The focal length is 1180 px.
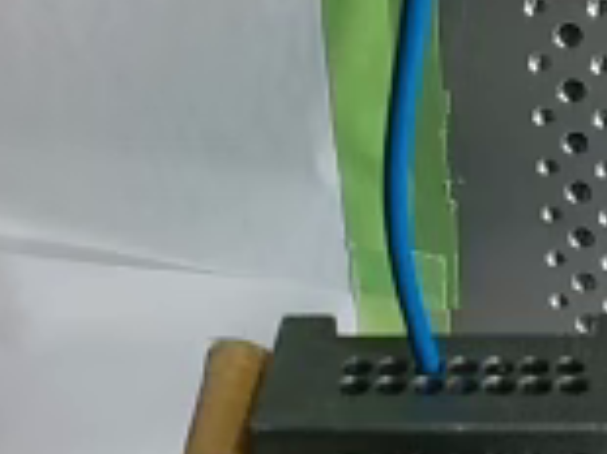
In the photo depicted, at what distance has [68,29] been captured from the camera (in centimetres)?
44.6

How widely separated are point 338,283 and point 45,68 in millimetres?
139

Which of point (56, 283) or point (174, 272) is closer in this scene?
point (174, 272)

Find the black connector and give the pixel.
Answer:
(460, 393)

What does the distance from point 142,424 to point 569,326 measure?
9.09 inches

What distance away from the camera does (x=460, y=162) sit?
1.339 feet

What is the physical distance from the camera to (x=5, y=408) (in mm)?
625

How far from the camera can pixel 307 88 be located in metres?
0.414

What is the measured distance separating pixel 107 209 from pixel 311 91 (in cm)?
12.6

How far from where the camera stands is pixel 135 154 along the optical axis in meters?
0.473

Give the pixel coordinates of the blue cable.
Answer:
(405, 107)

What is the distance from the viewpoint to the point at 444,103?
0.395 metres

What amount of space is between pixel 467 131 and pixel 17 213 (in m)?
0.224

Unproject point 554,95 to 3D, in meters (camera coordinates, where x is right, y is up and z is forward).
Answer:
(0.081, 0.043, 0.378)

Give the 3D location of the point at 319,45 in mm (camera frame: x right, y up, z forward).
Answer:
(5, 62, 401)

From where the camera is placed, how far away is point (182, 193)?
474 mm

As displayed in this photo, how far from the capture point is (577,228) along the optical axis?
1.348 ft

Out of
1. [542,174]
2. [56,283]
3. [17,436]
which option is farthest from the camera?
[17,436]

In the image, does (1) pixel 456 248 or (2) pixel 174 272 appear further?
(2) pixel 174 272
